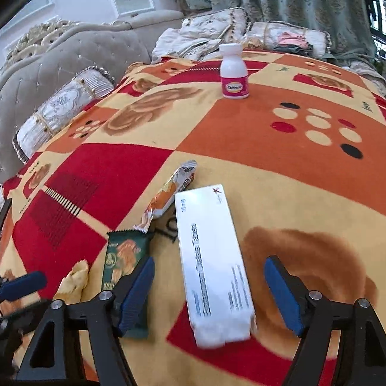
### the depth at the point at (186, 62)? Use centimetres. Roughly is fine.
~87 centimetres

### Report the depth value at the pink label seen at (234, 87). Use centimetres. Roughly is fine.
~28 centimetres

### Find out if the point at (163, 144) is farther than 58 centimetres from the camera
no

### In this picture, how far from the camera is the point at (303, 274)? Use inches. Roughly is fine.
~4 inches

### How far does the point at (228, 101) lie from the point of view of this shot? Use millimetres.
~293 millimetres

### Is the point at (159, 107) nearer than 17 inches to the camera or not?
yes

